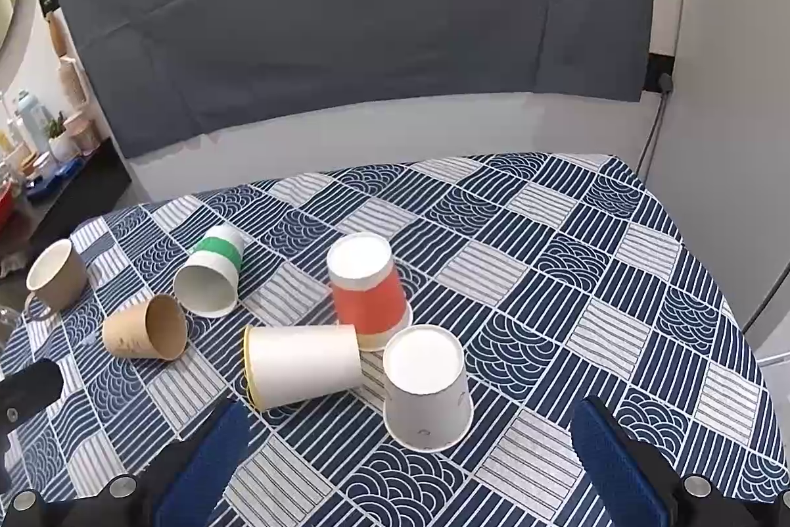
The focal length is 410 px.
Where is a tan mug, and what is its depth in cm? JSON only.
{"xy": [56, 277], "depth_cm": 39.7}
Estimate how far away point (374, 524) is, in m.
0.263
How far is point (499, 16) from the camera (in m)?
0.568
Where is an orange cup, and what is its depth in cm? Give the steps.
Pixel: (371, 301)
Edge pixels: (333, 302), (400, 280)
Apparent size = √((400 - 333)² + (302 - 280)²) = 71 px
Physical size ≈ 5.8 cm
Depth = focal length × physical size / apparent size = 410 × 5.8 / 71 = 33.5 cm
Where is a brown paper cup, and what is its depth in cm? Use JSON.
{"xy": [151, 327], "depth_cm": 35.0}
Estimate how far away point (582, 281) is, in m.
0.393
